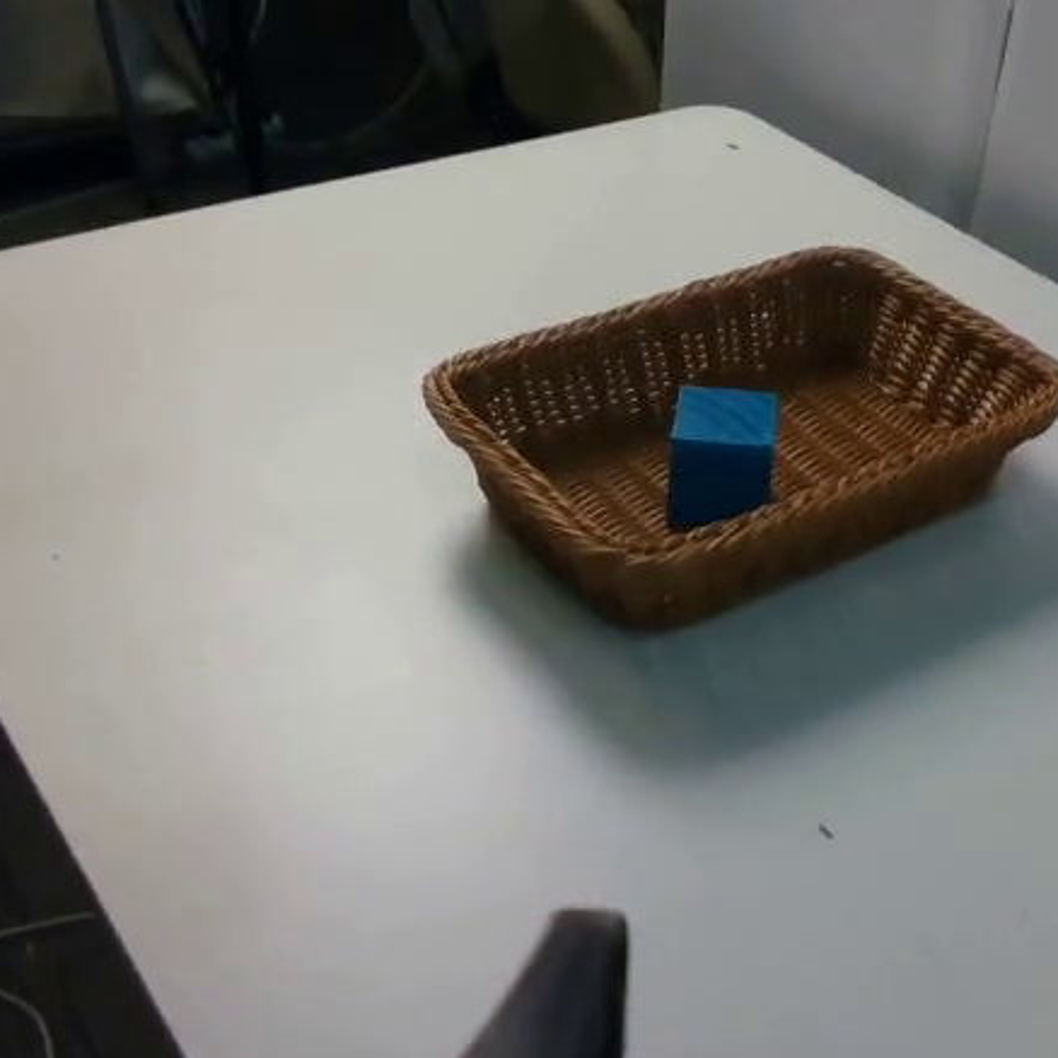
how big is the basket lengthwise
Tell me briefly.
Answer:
Estimated 30 cm.
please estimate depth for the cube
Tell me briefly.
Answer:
Roughly 70 cm.
